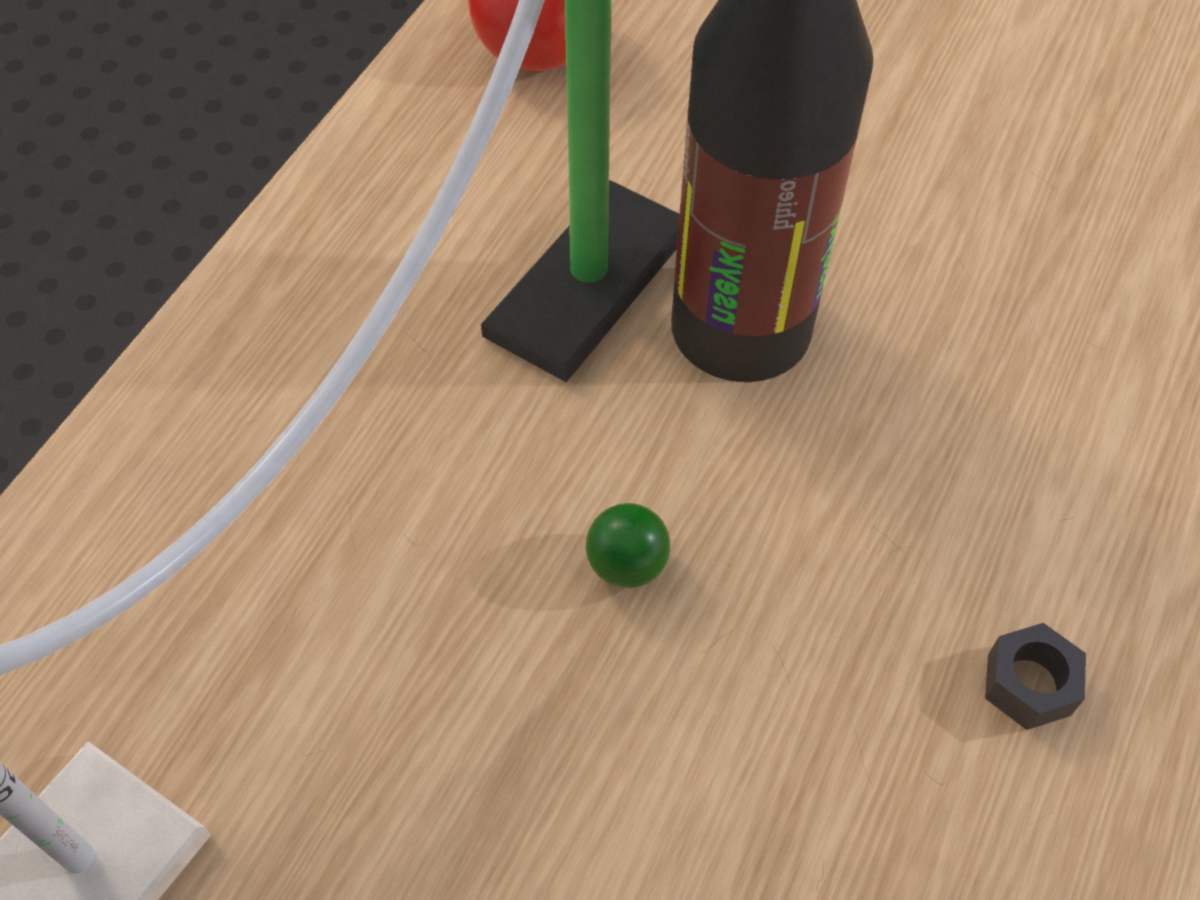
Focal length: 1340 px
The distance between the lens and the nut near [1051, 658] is 608 millimetres.
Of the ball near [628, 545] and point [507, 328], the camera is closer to the ball near [628, 545].
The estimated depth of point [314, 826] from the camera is 576 millimetres.
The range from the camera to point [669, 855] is 570 millimetres.
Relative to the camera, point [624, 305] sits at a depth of 719 millimetres.
